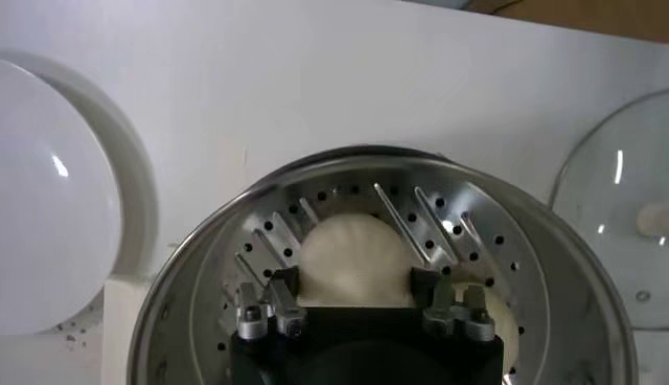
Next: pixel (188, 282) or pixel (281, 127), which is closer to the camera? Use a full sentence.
Looking at pixel (188, 282) and pixel (281, 127), the camera sits closer to pixel (188, 282).
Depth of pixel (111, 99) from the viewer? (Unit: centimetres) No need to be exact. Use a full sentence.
Pixel (111, 99) lies at roughly 38 cm from the camera.
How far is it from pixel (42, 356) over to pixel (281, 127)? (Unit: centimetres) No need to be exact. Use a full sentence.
The real-world distance between pixel (42, 356) and pixel (281, 127) is approximately 43 cm.
